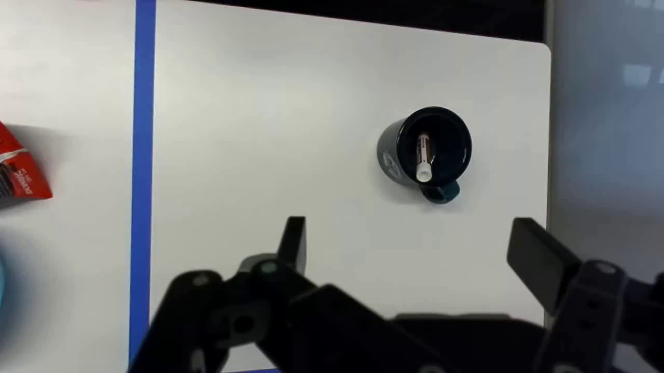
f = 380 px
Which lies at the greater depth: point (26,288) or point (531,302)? Seen from the camera, of point (26,288) and point (531,302) the further one is point (531,302).
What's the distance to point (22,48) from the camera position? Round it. Point (22,48) is at a depth of 18 inches.
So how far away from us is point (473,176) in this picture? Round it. From where the picture was taken, point (473,176) is about 24 inches away.
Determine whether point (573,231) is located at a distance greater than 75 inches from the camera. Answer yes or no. No
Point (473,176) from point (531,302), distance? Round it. In the real scene, point (473,176) and point (531,302) are separated by 9 inches, point to point.
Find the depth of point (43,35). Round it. The picture puts point (43,35) at a depth of 18 inches.
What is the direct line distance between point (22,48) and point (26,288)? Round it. The 3D distance between point (22,48) and point (26,288) comes to 11 inches.
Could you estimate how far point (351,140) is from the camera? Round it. The estimated depth of point (351,140) from the camera is 22 inches.
